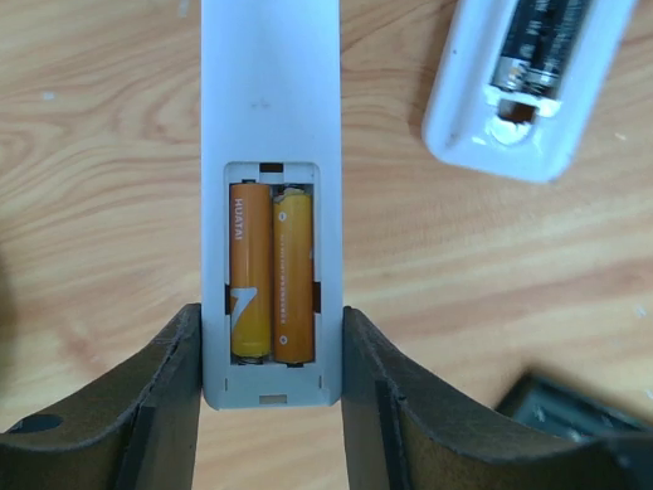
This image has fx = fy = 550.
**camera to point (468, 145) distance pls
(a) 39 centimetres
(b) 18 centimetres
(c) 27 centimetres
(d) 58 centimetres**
b

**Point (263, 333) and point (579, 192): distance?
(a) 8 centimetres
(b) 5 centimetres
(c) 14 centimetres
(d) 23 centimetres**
c

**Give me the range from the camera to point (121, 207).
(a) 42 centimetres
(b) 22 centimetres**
b

